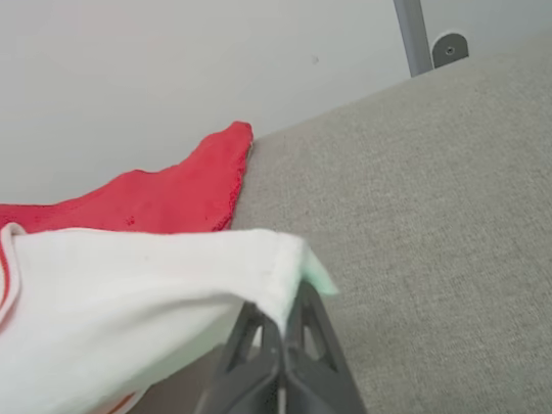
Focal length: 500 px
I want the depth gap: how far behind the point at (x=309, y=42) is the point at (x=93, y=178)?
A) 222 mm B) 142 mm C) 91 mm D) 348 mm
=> C
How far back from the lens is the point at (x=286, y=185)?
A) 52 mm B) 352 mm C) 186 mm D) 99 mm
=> B
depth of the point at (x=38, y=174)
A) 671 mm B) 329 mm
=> A
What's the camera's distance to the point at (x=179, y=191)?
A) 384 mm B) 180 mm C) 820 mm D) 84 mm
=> A
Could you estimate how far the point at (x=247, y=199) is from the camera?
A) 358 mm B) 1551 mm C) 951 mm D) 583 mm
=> A
